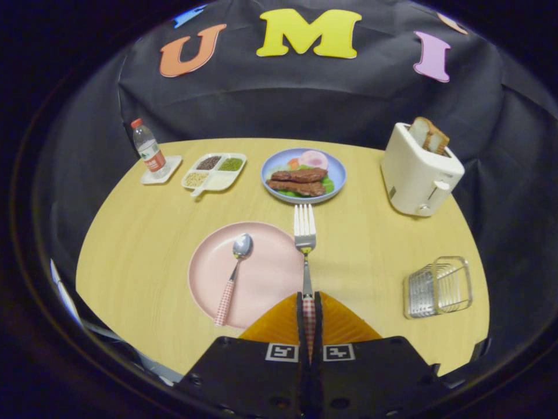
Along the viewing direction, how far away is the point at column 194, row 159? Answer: I'd say 54.9 centimeters.
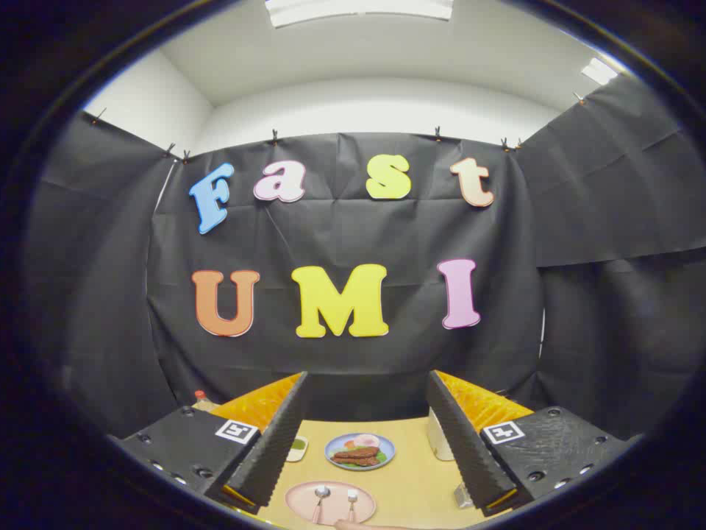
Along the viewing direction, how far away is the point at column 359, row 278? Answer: I'd say 88.3 centimeters.
